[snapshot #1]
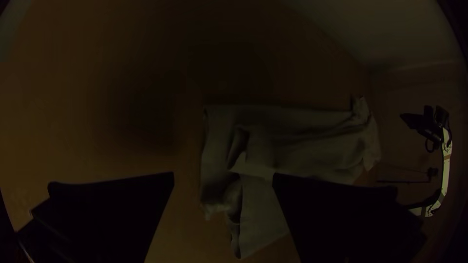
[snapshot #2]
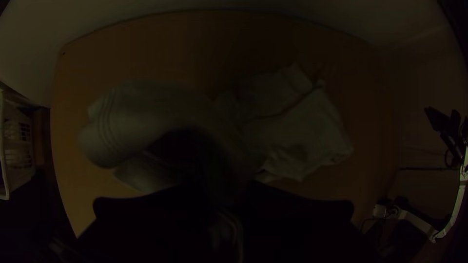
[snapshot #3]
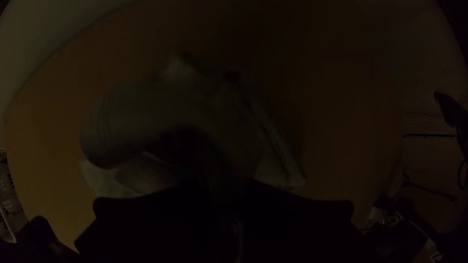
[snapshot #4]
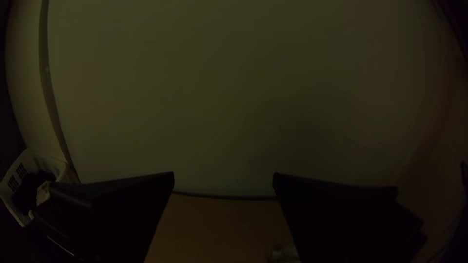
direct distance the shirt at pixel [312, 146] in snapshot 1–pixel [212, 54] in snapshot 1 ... 189 mm
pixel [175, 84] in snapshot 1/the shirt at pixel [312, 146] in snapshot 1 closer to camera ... pixel [175, 84] in snapshot 1
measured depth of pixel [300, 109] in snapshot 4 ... 343 mm
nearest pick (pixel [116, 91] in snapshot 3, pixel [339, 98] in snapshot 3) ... pixel [116, 91] in snapshot 3
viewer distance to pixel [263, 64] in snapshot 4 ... 302 mm
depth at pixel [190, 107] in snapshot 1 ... 152 mm
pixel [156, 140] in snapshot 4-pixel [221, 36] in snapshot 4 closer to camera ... pixel [221, 36] in snapshot 4
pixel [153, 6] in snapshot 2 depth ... 275 mm
